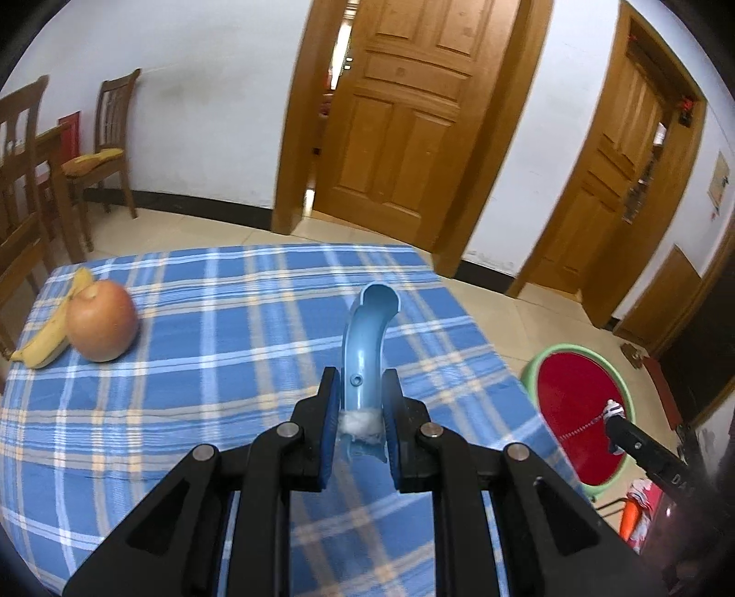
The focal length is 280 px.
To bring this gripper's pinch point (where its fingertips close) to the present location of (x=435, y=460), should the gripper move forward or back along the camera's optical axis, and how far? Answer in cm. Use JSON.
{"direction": "back", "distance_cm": 6.3}

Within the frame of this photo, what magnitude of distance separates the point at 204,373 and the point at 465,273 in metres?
1.416

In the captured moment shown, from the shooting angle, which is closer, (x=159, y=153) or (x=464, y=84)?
(x=464, y=84)

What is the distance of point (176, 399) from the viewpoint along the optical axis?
17.3 centimetres

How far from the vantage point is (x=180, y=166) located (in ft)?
3.795

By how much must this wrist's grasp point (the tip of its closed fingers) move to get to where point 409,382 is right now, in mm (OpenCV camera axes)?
(41, 36, 113)

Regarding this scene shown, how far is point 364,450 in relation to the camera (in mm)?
103

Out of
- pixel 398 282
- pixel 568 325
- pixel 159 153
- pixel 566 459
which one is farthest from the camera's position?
pixel 568 325

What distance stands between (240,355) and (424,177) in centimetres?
140.8

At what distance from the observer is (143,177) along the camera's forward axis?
3.854ft

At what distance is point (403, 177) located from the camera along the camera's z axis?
55.04 inches

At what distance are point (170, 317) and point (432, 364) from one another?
0.259 metres

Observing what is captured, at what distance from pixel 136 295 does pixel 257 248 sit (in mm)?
163

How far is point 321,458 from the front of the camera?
68mm

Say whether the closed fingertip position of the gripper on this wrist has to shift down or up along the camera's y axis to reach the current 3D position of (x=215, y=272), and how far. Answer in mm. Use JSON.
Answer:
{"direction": "up", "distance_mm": 70}

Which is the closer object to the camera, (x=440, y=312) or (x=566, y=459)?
(x=566, y=459)

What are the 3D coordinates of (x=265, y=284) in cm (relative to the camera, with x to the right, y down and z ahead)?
(-10.7, -2.2, 29.3)

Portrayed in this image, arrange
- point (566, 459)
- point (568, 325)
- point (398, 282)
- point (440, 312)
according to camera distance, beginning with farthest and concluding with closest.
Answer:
point (568, 325) → point (398, 282) → point (440, 312) → point (566, 459)

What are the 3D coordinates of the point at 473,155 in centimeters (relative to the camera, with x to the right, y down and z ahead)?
(53.1, -72.2, 116.4)

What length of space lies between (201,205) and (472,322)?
1.534m

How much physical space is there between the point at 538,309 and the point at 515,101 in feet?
3.849

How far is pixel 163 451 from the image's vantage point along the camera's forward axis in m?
0.140

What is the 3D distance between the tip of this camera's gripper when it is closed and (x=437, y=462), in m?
0.068

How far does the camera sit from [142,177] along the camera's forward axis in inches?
46.28

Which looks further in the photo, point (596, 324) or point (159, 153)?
point (596, 324)

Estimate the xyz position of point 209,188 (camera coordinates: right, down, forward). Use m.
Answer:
(-0.826, -0.615, 1.252)

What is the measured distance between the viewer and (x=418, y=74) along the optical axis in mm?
1027
